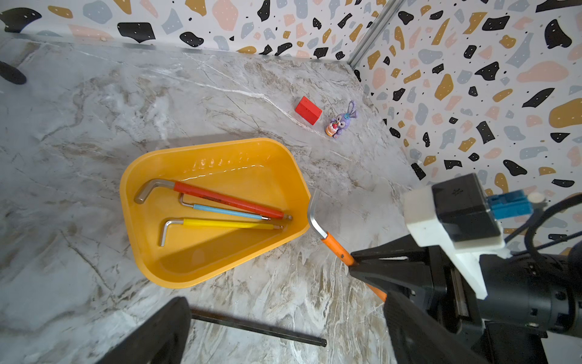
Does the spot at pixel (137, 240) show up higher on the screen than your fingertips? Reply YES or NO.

YES

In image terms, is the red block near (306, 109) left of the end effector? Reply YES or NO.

NO

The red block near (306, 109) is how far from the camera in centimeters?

48.0

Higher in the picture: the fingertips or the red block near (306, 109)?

the red block near (306, 109)

